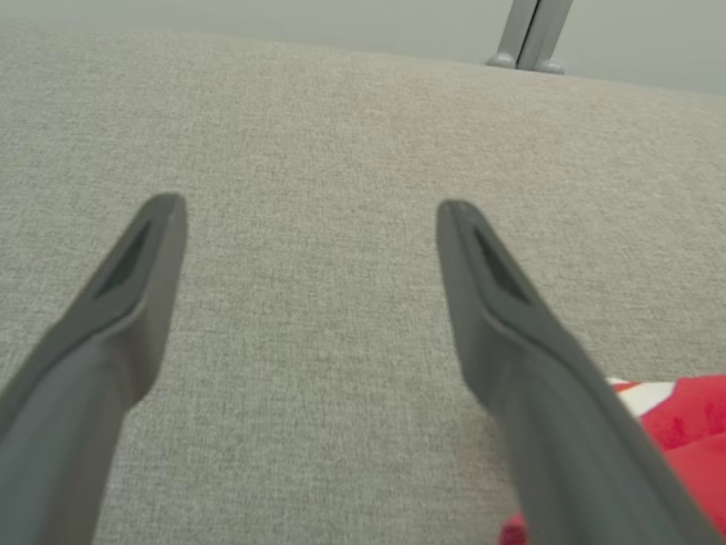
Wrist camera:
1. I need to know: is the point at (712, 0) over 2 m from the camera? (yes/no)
no
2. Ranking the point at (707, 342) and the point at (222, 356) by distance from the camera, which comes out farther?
point at (707, 342)
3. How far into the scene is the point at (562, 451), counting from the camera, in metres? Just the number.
0.074
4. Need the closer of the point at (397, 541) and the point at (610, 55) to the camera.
point at (397, 541)
